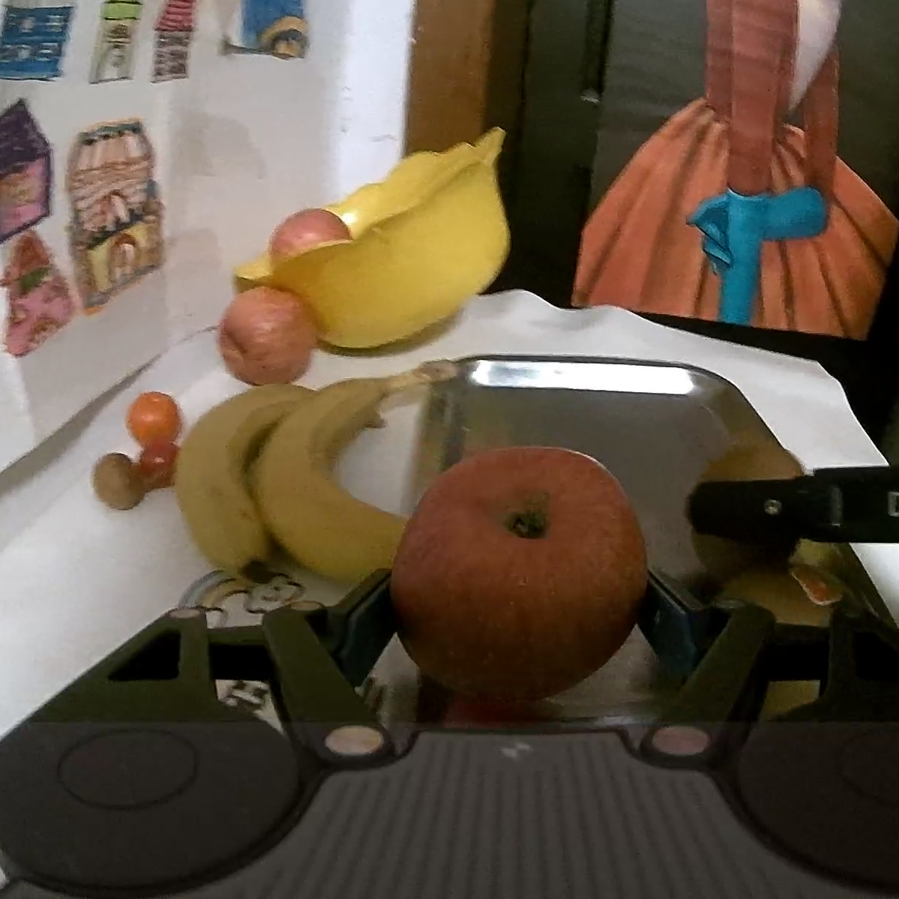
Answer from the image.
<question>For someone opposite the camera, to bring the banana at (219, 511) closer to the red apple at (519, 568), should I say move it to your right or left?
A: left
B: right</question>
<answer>A</answer>
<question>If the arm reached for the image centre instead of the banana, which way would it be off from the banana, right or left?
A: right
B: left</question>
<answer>A</answer>
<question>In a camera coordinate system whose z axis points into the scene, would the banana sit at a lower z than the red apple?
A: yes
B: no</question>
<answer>B</answer>
